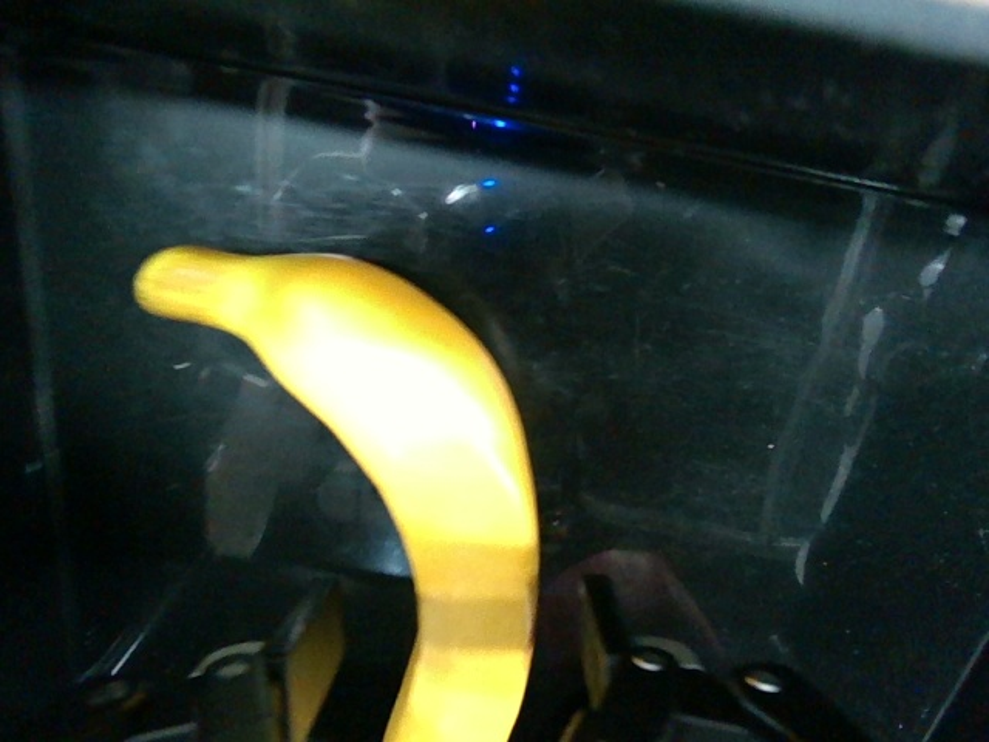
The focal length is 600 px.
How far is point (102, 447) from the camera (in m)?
0.171
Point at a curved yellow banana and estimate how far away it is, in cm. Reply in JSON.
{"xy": [416, 449], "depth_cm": 13.4}
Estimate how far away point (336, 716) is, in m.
0.211
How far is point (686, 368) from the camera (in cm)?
15.9
